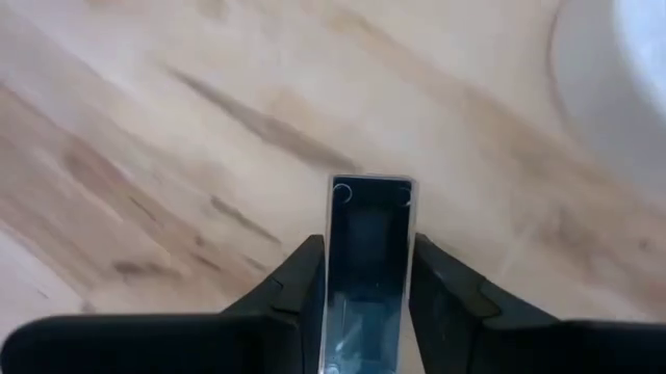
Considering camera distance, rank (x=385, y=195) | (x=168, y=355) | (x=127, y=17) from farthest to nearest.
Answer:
(x=127, y=17), (x=385, y=195), (x=168, y=355)

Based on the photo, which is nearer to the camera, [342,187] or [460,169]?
[342,187]

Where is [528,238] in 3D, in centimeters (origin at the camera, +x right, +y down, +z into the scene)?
(7.9, 2.0, 13.6)

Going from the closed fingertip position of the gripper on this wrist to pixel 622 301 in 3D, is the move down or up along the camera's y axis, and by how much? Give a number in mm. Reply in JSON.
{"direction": "down", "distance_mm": 26}

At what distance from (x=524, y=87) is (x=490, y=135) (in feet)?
0.08

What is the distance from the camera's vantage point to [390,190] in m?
0.10

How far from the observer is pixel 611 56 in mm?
141

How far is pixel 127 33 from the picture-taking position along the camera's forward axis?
0.15m

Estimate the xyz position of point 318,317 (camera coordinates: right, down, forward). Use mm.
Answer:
(-4, 31, 81)

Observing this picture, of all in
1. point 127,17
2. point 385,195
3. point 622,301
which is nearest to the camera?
point 385,195

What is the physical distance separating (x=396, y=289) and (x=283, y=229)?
61mm

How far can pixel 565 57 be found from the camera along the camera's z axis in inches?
5.59

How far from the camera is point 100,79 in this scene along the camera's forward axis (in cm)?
15.3

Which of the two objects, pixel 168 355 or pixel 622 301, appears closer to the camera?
pixel 168 355

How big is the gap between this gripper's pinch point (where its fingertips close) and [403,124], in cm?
6.0

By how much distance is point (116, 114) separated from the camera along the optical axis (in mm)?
151

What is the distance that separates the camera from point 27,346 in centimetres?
3.6

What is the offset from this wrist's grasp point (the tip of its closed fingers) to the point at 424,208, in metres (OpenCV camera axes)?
(0.027, -0.010, 0.030)

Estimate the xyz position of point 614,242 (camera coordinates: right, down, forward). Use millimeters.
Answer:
(112, 22, 134)

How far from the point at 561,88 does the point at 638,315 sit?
9.5 centimetres

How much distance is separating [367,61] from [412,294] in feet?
0.33

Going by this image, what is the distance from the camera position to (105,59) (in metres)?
0.15

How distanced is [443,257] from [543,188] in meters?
0.08

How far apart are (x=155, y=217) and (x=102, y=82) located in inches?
2.68

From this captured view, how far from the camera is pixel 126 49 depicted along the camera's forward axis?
15.4 centimetres

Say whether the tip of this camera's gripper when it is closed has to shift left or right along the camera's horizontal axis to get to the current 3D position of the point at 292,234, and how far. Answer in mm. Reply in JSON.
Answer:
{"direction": "left", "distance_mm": 28}

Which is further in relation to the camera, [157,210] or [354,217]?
[157,210]
